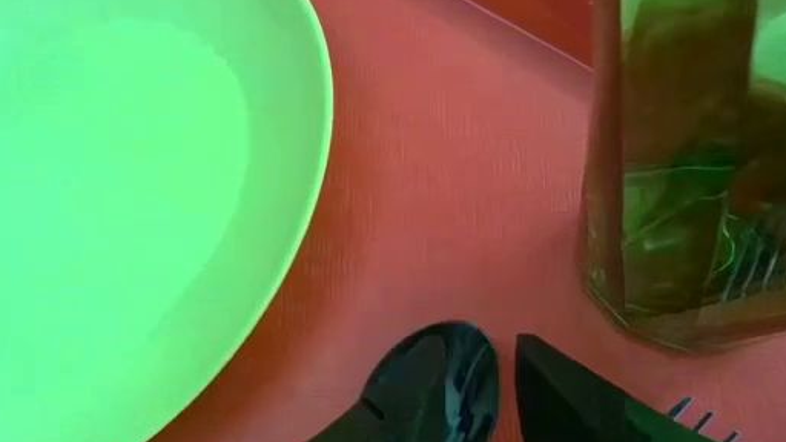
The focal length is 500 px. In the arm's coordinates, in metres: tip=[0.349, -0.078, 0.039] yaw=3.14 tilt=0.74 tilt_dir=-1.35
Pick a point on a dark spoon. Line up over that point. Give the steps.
Dark spoon: at (459, 382)
Going straight down, the gripper lands at: (500, 378)
Error right in the picture ≈ -0.011 m
Error up in the picture ≈ -0.002 m
Picture right, in the arm's axes = (cos(yaw), sin(yaw)) = (cos(3.14), sin(3.14)) = (-1.000, 0.002)
Picture up, in the arm's axes = (-sin(yaw), cos(yaw)) = (-0.002, -1.000)
Move = error right × picture right + error up × picture up = -0.011 × (-1.000, 0.002) + (-0.002) × (-0.002, -1.000) = (0.011, 0.002) m
New position = tip + move = (0.349, -0.078) + (0.011, 0.002) = (0.360, -0.076) m
Distance to move = √(0.011² + 0.002²) = 0.011 m
Lined up to begin with (within 0.02 m)? 0.011 < 0.02, so yes
